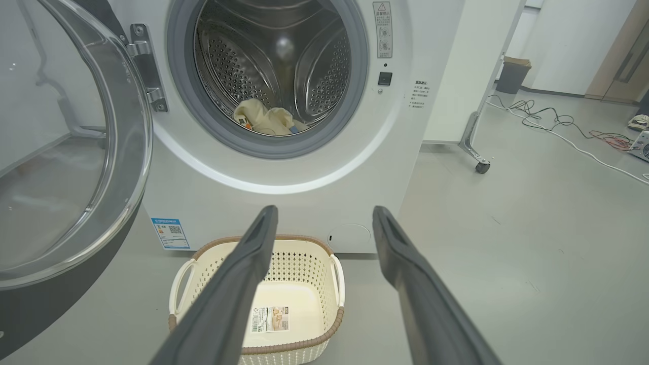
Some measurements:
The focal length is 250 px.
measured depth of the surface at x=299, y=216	59 centimetres
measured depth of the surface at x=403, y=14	37 centimetres
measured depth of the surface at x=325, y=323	51 centimetres
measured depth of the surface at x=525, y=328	56 centimetres
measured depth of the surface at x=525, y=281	67 centimetres
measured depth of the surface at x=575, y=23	260 centimetres
